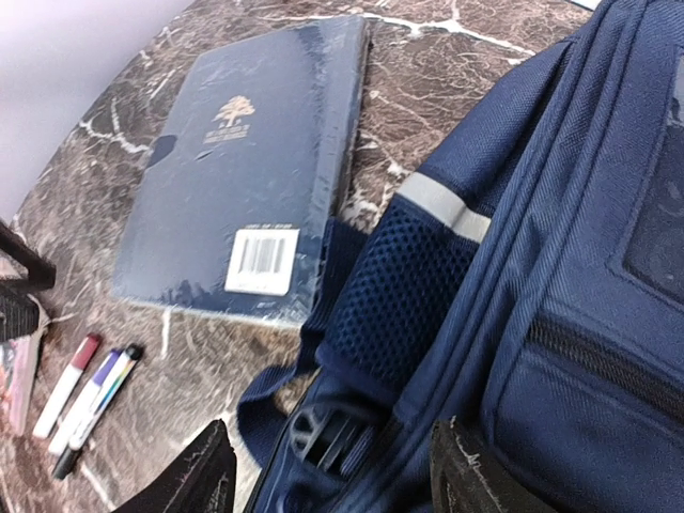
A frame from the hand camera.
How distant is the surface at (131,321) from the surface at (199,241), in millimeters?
about 88 mm
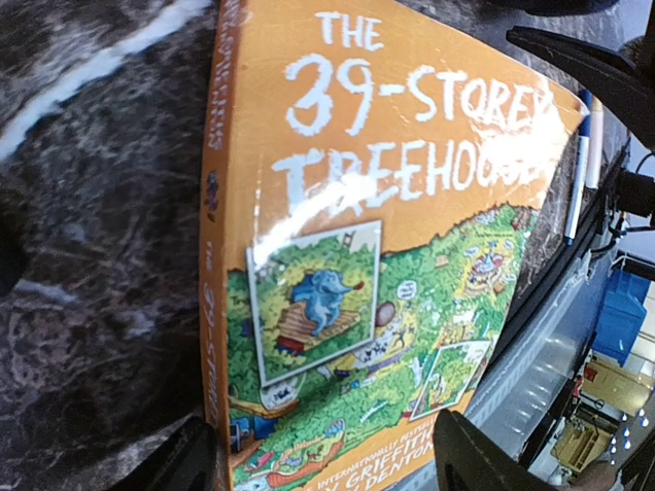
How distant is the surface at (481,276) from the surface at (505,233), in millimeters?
about 20 mm
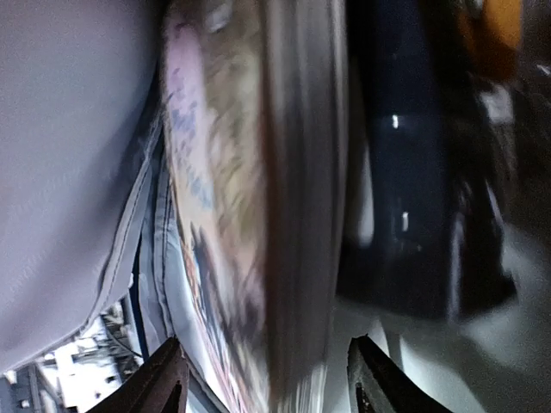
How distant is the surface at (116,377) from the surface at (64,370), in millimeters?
about 667 mm
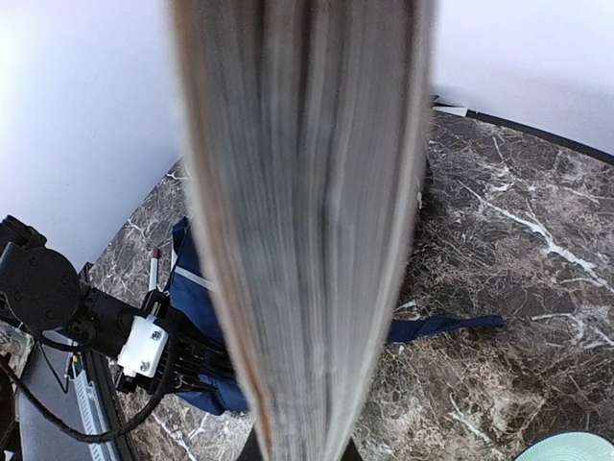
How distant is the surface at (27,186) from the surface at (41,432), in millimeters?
about 614 mm
